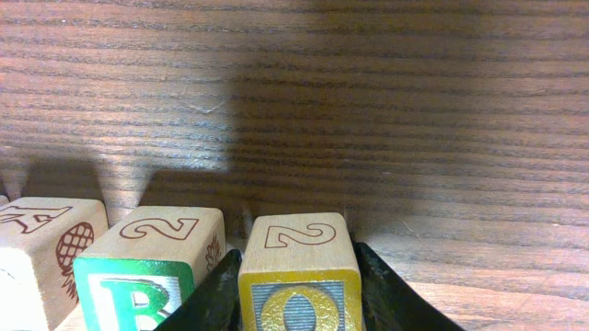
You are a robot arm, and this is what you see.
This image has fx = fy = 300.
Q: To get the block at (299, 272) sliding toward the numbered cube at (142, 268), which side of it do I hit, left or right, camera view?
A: right
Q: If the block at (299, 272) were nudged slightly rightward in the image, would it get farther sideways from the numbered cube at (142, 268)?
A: yes
